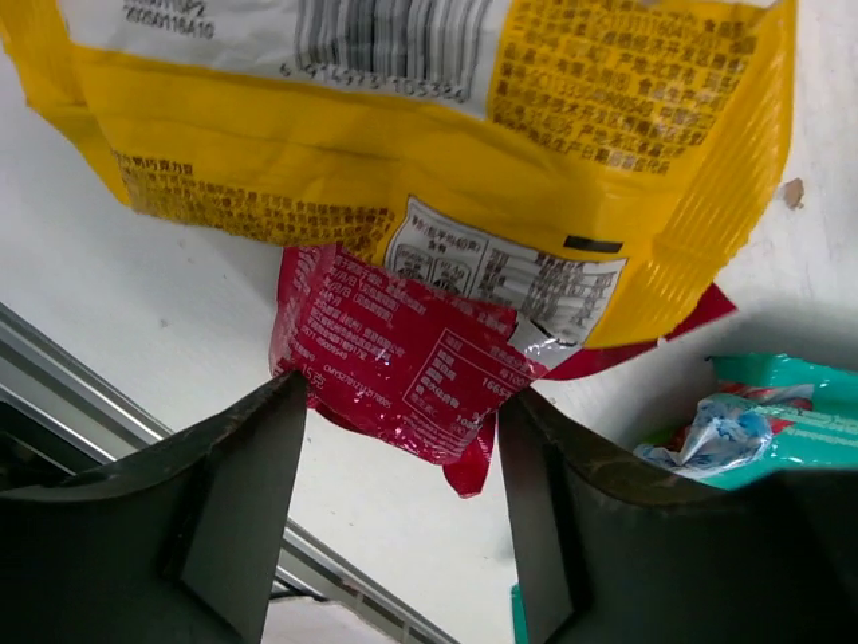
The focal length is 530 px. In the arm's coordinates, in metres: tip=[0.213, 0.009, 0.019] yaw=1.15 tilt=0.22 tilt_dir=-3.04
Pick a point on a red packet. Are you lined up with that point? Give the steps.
Red packet: pixel (404, 354)
Spot straight below the gripper: (400, 386)
Gap right in the picture ≈ 0.004 m
Gap up in the picture ≈ 0.028 m
Picture right, in the arm's axes = (cos(yaw), sin(yaw)) = (cos(1.15), sin(1.15)) = (0.408, 0.913)
Picture up, in the arm's axes = (-sin(yaw), cos(yaw)) = (-0.913, 0.408)
Move = gap right · picture right + gap up · picture up = 0.004 · (0.408, 0.913) + 0.028 · (-0.913, 0.408) = (-0.024, 0.015) m
New position = tip + move = (0.213, 0.009) + (-0.024, 0.015) = (0.189, 0.024) m
Distance to move = √((-0.024)² + 0.015²) = 0.028 m
Lined up (within 0.02 m)? 0.028 ≥ 0.02, so no
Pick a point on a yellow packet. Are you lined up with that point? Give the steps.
Yellow packet: pixel (404, 134)
Spot straight below the gripper: (400, 386)
Gap right in the picture ≈ 0.006 m
Gap up in the picture ≈ 0.078 m
Picture right, in the arm's axes = (cos(yaw), sin(yaw)) = (cos(1.15), sin(1.15)) = (0.408, 0.913)
Picture up, in the arm's axes = (-sin(yaw), cos(yaw)) = (-0.913, 0.408)
Move = gap right · picture right + gap up · picture up = 0.006 · (0.408, 0.913) + 0.078 · (-0.913, 0.408) = (-0.069, 0.037) m
New position = tip + move = (0.213, 0.009) + (-0.069, 0.037) = (0.144, 0.046) m
Distance to move = √((-0.069)² + 0.037²) = 0.078 m
Lined up (within 0.02 m)? 0.078 ≥ 0.02, so no
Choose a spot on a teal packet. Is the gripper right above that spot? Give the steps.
Teal packet: pixel (764, 423)
Spot straight below the gripper: (400, 386)
Gap right in the picture ≈ 0.087 m
Gap up in the picture ≈ 0.015 m (measured in the arm's xy plane; from this camera angle, the point appears below the landing spot)
Picture right, in the arm's axes = (cos(yaw), sin(yaw)) = (cos(1.15), sin(1.15)) = (0.408, 0.913)
Picture up, in the arm's axes = (-sin(yaw), cos(yaw)) = (-0.913, 0.408)
Move = gap right · picture right + gap up · picture up = 0.087 · (0.408, 0.913) + 0.015 · (-0.913, 0.408) = (0.022, 0.086) m
New position = tip + move = (0.213, 0.009) + (0.022, 0.086) = (0.235, 0.095) m
Distance to move = √(0.022² + 0.086²) = 0.089 m
Lined up (within 0.02 m)? 0.089 ≥ 0.02, so no
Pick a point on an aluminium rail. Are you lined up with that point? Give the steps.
Aluminium rail: pixel (81, 369)
Spot straight below the gripper: (400, 386)
Gap right in the picture ≈ -0.119 m
Gap up in the picture ≈ -0.023 m (measured in the arm's xy plane; from this camera angle, the point appears above the landing spot)
Picture right, in the arm's axes = (cos(yaw), sin(yaw)) = (cos(1.15), sin(1.15)) = (0.408, 0.913)
Picture up, in the arm's axes = (-sin(yaw), cos(yaw)) = (-0.913, 0.408)
Move = gap right · picture right + gap up · picture up = -0.119 · (0.408, 0.913) + (-0.023) · (-0.913, 0.408) = (-0.028, -0.118) m
New position = tip + move = (0.213, 0.009) + (-0.028, -0.118) = (0.185, -0.109) m
Distance to move = √((-0.028)² + (-0.118)²) = 0.121 m
Lined up (within 0.02 m)? 0.121 ≥ 0.02, so no
